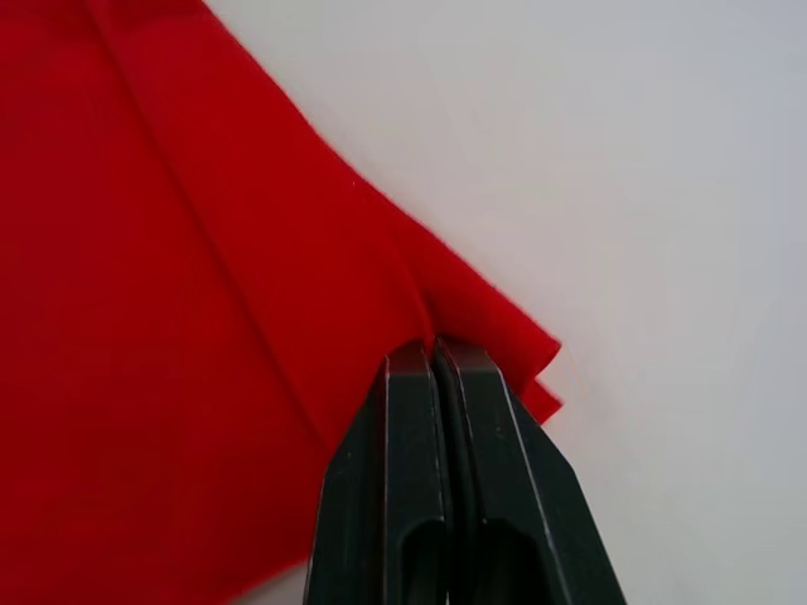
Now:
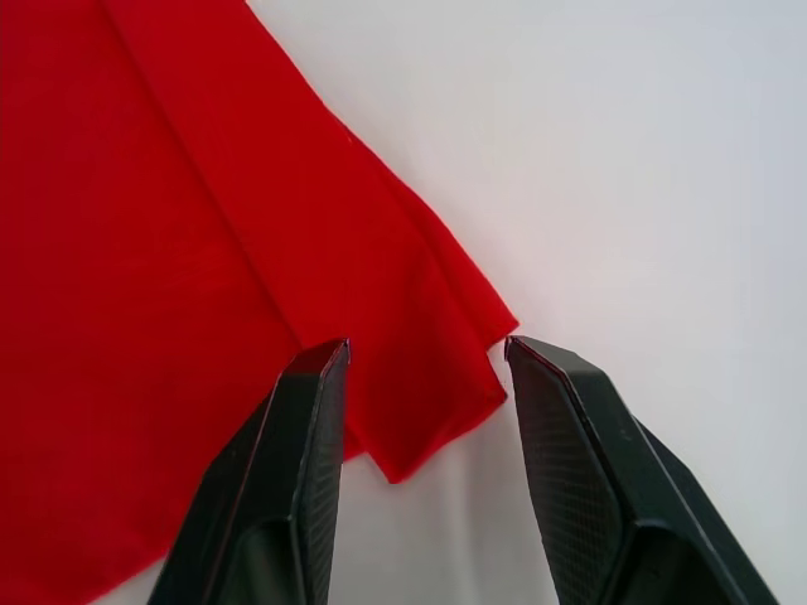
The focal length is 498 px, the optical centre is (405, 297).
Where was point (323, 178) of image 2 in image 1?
[333, 210]
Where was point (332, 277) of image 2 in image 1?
[347, 315]
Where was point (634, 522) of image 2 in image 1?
on the gripper
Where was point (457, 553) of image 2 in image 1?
out of view
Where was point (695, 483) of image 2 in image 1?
on the gripper
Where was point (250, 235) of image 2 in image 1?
[254, 275]
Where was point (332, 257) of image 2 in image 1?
[346, 293]
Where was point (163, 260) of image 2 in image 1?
[158, 308]
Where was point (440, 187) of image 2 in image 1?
[462, 215]
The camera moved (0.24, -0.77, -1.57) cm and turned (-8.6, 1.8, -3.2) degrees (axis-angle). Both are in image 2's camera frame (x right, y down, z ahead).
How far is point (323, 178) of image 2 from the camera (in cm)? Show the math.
Same point in image 1: (333, 210)
Lens distortion: small
Without the rotation = (333, 210) rotated by (8.6, -1.8, 3.2) degrees = (321, 125)
Parallax in y = 125 − 178 = -53 px
Pixels from centre = 125 − 297 = -172 px
Depth = (focal length × move down − pixels from centre × move ahead) / parallax = (498 × (-0.77) − (-172) × (-1.57)) / (-53) = (-383.46 − 270.04) / (-53) = -653.5 / (-53) = 12.3 cm
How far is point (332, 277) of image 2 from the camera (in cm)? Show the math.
Same point in image 1: (347, 315)
Lens distortion: small
Without the rotation = (347, 315) rotated by (8.6, -1.8, 3.2) degrees = (332, 236)
Parallax in y = 236 − 277 = -41 px
Pixels from centre = 236 − 297 = -61 px
Depth = (focal length × move down − pixels from centre × move ahead) / parallax = (498 × (-0.77) − (-61) × (-1.57)) / (-41) = (-383.46 − 95.77) / (-41) = -479.23 / (-41) = 11.7 cm
